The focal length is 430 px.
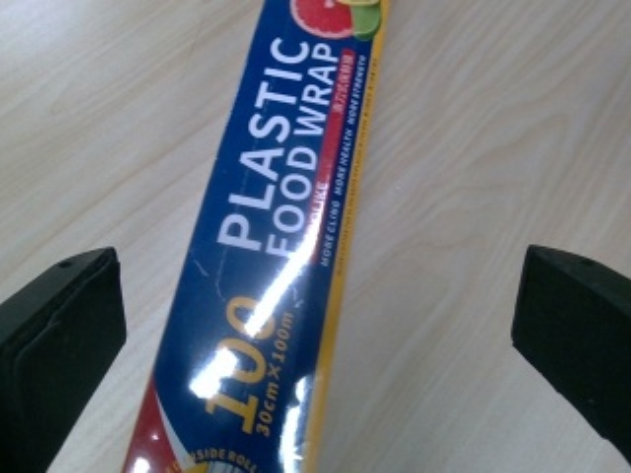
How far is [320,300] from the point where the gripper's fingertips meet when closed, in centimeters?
1.8

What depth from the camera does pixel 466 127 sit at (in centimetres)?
23.0

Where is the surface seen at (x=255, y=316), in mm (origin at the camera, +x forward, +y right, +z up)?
(122, -18, -23)

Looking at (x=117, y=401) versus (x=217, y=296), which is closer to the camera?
(x=217, y=296)

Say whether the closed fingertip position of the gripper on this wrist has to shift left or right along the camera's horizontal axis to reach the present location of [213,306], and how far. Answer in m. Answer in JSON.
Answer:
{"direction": "left", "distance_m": 0.028}

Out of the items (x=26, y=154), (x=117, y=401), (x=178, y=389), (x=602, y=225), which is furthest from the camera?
(x=602, y=225)

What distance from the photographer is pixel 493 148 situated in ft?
0.752

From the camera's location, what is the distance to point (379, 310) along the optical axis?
0.191 m

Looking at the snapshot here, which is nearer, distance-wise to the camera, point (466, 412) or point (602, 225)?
point (466, 412)

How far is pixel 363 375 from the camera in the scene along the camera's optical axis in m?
0.181

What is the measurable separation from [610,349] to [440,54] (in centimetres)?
20.5

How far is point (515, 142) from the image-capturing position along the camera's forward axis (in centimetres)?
23.3

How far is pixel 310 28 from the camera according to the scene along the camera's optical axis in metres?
0.154

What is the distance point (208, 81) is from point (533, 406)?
0.210 metres

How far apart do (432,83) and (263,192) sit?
0.479ft

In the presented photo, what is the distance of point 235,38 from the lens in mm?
218

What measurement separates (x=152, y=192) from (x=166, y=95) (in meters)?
0.051

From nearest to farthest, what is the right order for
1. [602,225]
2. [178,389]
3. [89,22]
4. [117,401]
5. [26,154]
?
1. [178,389]
2. [117,401]
3. [26,154]
4. [89,22]
5. [602,225]

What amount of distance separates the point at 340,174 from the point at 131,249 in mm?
97

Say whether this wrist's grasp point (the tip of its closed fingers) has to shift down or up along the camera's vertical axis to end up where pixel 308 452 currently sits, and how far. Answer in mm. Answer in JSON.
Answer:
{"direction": "down", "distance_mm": 52}

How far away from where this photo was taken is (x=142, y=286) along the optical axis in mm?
172

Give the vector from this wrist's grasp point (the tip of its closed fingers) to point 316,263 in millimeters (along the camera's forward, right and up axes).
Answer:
(15, 1, 0)

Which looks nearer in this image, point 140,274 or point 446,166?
point 140,274

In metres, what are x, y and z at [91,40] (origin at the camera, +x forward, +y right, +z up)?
(0.200, -0.110, 0.097)

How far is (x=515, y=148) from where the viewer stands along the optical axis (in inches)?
9.13

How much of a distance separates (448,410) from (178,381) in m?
0.120

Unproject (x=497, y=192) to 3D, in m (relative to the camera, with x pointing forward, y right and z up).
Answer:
(0.221, 0.090, 0.022)
